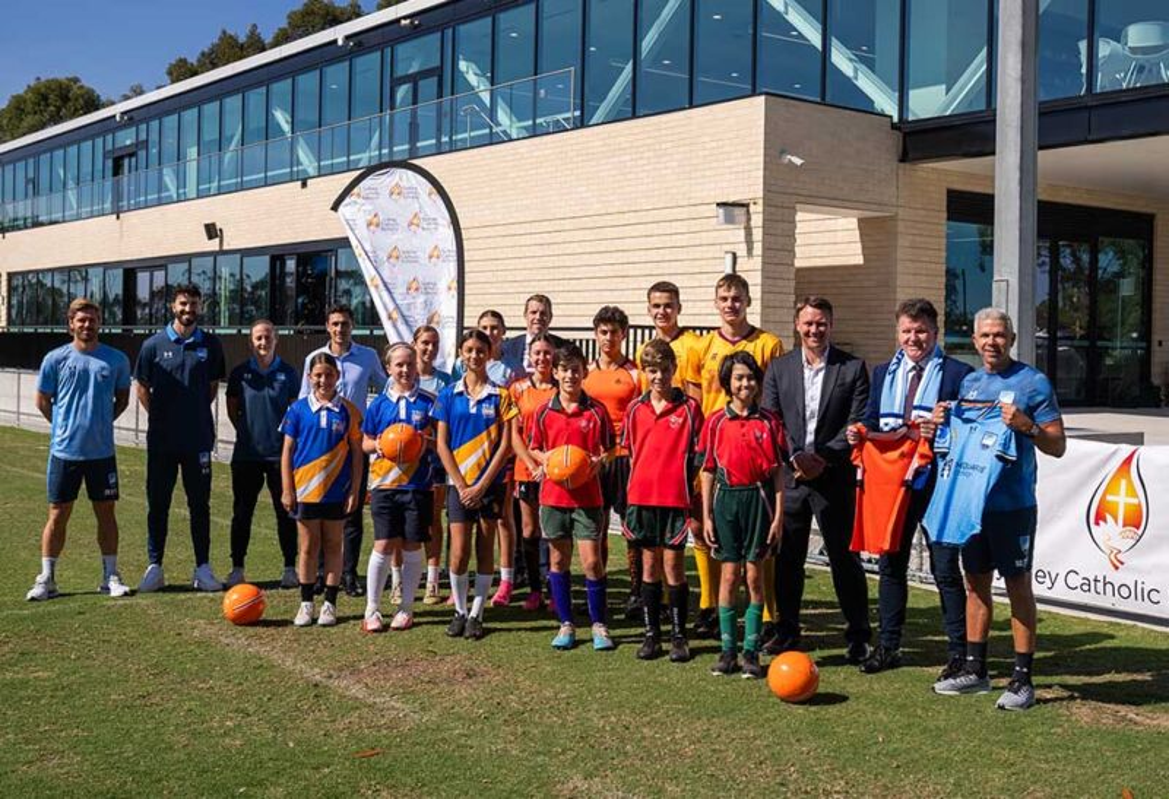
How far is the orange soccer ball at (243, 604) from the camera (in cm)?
767.6
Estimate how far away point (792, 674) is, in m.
6.074
